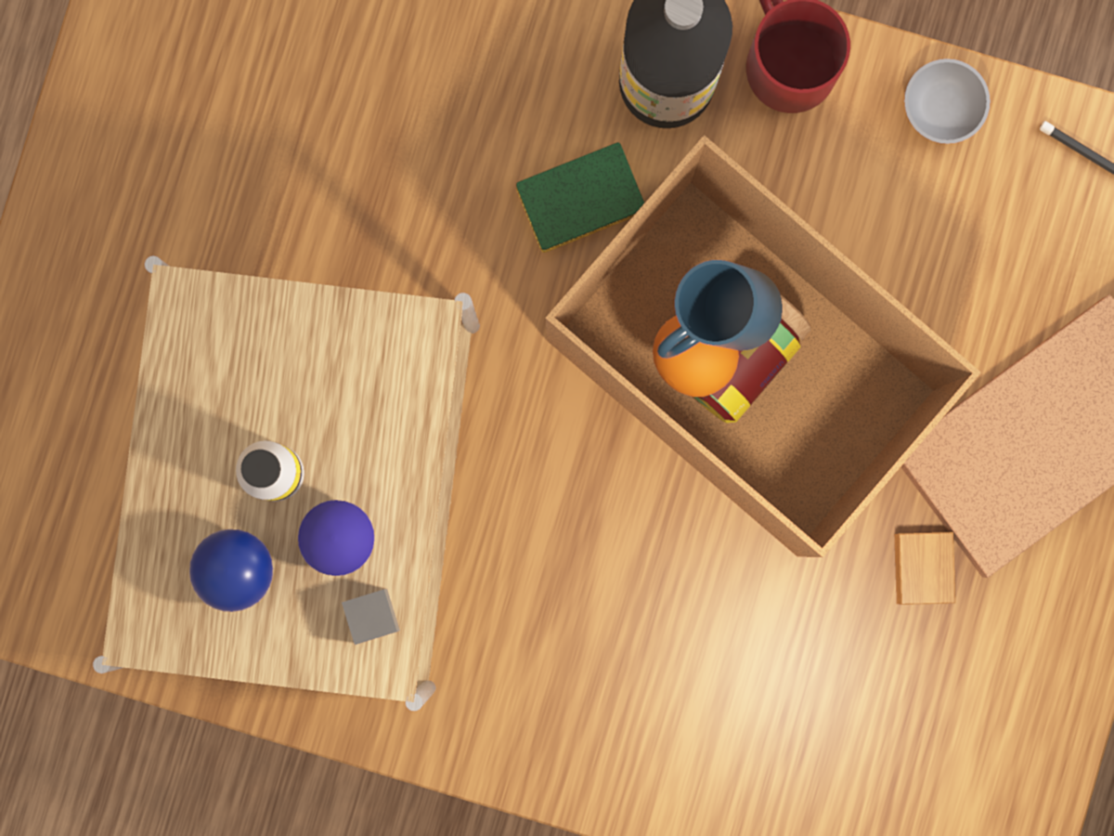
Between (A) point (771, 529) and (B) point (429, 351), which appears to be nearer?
(B) point (429, 351)

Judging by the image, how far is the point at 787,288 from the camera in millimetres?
2278

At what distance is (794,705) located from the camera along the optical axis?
89.00 inches

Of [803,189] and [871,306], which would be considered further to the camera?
[803,189]

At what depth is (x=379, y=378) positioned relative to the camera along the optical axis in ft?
6.744

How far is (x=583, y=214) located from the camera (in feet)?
7.413

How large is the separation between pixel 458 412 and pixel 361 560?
11.73 inches

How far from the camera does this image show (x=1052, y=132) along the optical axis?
2.280m

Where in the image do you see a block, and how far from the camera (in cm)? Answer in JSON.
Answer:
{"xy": [925, 568], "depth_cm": 223.4}

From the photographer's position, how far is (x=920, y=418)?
2169 millimetres

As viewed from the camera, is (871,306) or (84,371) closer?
(871,306)

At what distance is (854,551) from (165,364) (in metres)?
0.649

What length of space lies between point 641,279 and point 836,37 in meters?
0.278

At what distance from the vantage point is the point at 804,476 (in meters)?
2.269

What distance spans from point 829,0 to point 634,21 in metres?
1.104

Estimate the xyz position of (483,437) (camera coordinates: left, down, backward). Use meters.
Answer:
(0.067, 0.017, -2.274)

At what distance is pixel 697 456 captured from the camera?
2.123 meters

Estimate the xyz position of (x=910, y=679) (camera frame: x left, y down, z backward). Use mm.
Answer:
(-319, 236, -2262)

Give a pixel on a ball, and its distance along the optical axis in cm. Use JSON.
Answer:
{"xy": [231, 570], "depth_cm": 198.1}
